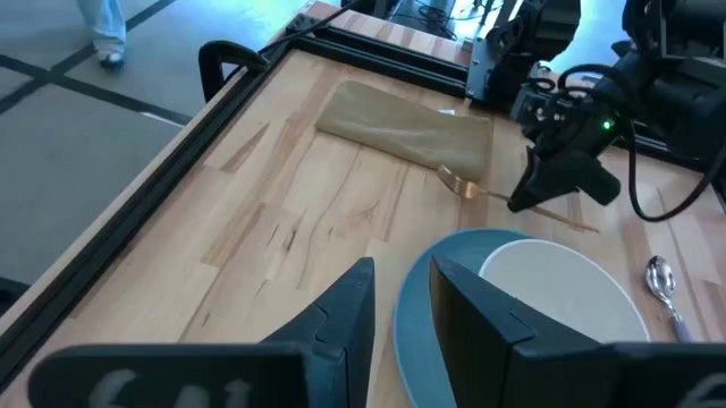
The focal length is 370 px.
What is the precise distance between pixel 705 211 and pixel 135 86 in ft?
6.780

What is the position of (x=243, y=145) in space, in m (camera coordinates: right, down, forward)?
(-0.157, -0.080, 0.468)

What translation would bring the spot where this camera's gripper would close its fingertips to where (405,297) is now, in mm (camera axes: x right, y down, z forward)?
(27, 64, 235)

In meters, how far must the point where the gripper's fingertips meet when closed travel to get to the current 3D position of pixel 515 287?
0.278

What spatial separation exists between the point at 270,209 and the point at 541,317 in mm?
376

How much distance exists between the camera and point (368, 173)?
1.559ft

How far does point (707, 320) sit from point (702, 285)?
2.07 inches

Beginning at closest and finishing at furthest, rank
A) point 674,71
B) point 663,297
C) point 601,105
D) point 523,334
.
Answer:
point 523,334
point 674,71
point 601,105
point 663,297

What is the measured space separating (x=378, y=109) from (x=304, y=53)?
0.597 feet

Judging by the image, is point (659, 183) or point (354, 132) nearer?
point (354, 132)

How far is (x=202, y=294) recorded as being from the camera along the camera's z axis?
343 millimetres

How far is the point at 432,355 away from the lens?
1.092 feet

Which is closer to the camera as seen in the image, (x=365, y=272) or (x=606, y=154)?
(x=365, y=272)

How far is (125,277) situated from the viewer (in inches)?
13.41

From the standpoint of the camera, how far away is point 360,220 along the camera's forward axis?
42.8cm

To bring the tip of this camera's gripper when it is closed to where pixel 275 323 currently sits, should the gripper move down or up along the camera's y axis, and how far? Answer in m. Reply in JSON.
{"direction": "down", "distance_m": 0.087}

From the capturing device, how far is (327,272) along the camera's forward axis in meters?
0.379

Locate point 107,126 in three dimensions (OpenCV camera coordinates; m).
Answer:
(-1.102, -0.350, 1.546)

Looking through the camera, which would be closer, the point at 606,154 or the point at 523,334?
the point at 523,334

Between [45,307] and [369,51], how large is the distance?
564 millimetres

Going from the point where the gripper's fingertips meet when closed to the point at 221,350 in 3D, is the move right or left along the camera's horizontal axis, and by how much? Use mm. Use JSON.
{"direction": "left", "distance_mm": 24}

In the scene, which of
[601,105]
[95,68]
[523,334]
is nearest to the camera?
[523,334]

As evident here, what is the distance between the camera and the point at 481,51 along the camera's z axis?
680mm

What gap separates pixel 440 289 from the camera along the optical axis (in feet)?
0.303

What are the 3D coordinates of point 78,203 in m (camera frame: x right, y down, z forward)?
(-1.031, -0.018, 1.303)

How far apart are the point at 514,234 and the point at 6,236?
1.551 m

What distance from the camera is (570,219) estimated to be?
1.589ft
